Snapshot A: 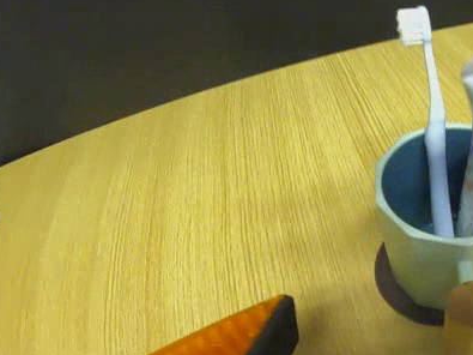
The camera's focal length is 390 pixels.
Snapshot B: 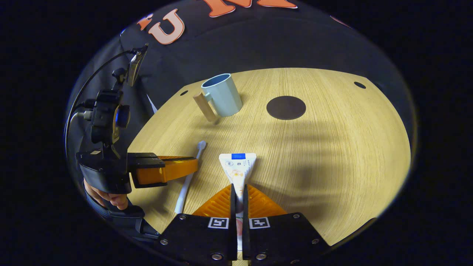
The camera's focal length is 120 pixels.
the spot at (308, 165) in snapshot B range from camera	6 inches
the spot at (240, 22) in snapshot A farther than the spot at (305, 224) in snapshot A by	3 inches
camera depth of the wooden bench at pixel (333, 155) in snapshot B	5 inches
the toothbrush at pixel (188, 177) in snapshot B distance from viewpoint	8 inches
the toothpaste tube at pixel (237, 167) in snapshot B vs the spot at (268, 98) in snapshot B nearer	the toothpaste tube at pixel (237, 167) in snapshot B
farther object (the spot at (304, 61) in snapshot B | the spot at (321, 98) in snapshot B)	the spot at (304, 61) in snapshot B
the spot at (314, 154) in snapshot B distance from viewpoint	6 inches
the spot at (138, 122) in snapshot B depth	25 inches
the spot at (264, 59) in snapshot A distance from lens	16 inches
